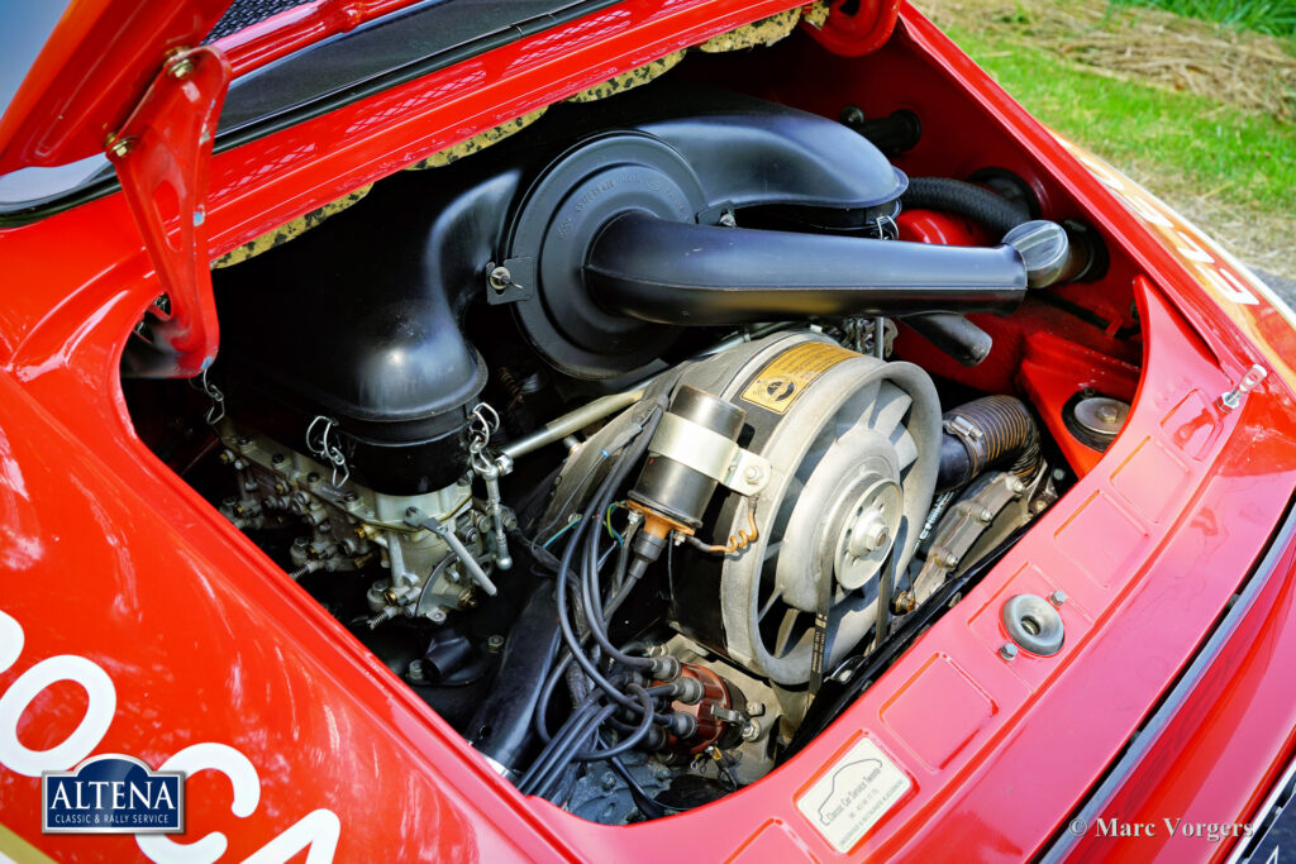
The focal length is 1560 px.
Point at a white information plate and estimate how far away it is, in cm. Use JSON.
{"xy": [853, 795], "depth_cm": 93.9}
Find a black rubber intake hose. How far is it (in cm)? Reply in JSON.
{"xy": [787, 275], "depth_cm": 106.8}
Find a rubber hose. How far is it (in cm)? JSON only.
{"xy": [965, 203], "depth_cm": 136.2}
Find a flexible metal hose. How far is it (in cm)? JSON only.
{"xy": [987, 440], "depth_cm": 130.1}
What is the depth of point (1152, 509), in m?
1.11
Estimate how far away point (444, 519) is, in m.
1.03
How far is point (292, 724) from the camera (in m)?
0.83
